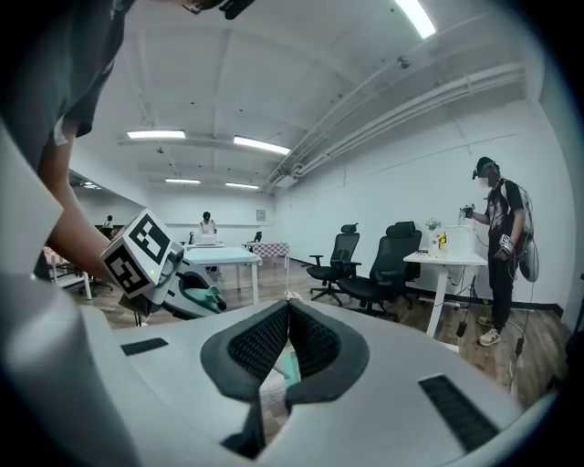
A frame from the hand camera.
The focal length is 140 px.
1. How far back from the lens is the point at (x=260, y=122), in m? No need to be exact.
2.69 m.
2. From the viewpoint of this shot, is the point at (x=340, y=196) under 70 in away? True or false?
False.
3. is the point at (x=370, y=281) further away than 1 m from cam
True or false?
True.
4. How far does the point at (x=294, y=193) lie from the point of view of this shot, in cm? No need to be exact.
502 cm.
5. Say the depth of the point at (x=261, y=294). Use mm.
2132 mm.
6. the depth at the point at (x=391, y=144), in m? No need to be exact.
1.97 m.
